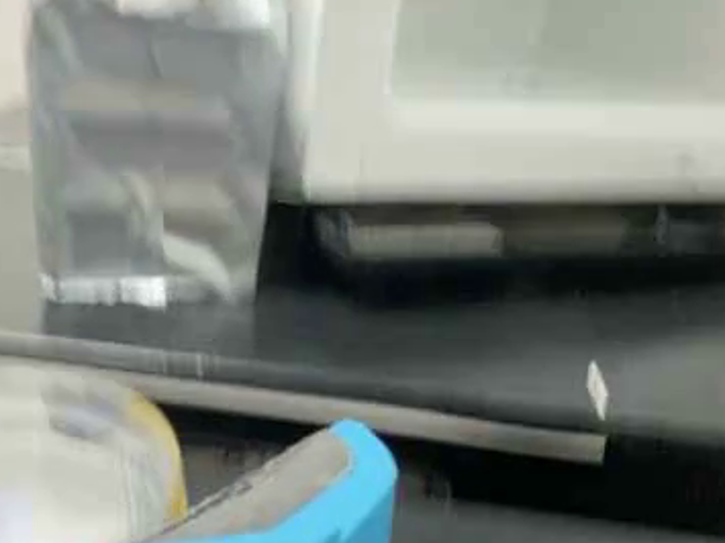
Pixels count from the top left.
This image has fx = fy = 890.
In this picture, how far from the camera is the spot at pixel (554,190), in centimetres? ~43.8 cm
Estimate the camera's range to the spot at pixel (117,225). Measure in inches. ~14.0 in
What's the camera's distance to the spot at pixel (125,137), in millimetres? ~344 mm
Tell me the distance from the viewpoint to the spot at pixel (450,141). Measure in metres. ~0.404 m
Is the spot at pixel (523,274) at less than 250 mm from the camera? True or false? false
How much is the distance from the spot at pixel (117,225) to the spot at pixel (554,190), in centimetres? ~20.7 cm
